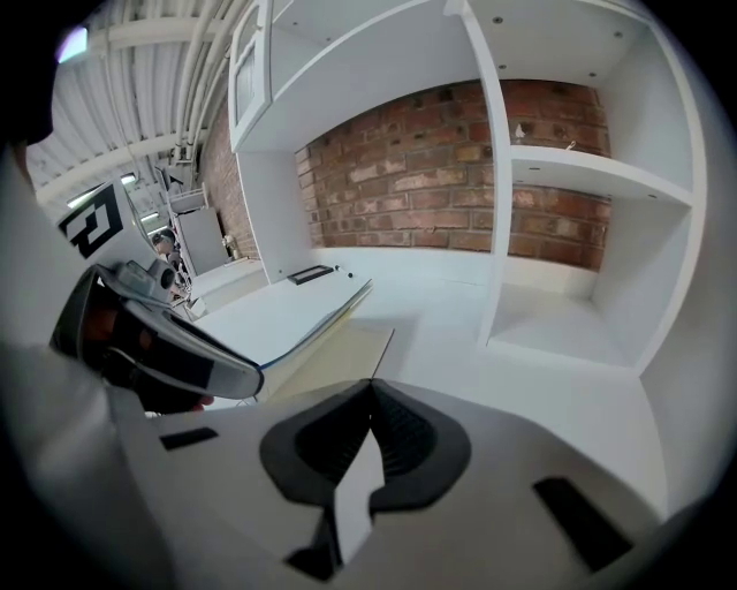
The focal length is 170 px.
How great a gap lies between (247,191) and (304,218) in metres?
0.261

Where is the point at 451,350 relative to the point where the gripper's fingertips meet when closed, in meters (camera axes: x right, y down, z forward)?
(0.125, 0.031, 0.133)

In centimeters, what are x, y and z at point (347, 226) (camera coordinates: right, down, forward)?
(-10.2, -27.7, 68.4)

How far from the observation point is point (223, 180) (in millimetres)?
1362

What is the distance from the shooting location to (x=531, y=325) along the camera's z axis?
229mm

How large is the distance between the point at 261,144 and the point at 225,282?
2.781 ft

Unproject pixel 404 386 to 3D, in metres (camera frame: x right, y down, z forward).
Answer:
(0.020, 0.056, 0.097)

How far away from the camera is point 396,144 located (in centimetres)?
43.1

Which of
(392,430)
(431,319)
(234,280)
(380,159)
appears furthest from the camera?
(234,280)

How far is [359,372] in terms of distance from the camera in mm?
226

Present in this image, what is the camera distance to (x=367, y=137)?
18.23 inches

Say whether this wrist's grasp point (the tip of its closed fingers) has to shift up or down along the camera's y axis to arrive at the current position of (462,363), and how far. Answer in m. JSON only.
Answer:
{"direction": "down", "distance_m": 0.042}

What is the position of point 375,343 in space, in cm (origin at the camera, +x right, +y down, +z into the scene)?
(0.6, 8.0, 27.5)

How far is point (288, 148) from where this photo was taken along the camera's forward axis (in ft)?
1.715

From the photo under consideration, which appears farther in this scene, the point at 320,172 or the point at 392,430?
the point at 320,172

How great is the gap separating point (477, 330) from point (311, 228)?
83.4 centimetres

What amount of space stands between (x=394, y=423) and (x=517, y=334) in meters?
0.255

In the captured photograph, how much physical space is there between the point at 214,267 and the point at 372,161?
8.342 feet

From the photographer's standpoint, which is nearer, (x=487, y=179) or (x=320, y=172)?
(x=487, y=179)

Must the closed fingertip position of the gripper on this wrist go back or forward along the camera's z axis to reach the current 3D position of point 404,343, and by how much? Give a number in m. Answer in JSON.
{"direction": "forward", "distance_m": 0.162}

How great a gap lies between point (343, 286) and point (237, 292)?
908mm

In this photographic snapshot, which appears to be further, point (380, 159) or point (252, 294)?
point (252, 294)

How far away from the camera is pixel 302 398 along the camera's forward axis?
7.9cm

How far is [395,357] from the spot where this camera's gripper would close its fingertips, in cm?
15.0

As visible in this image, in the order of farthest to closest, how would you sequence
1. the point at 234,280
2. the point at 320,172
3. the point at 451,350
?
the point at 234,280, the point at 320,172, the point at 451,350

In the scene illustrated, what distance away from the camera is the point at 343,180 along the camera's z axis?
23.38 inches

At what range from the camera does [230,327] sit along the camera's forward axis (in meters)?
0.374
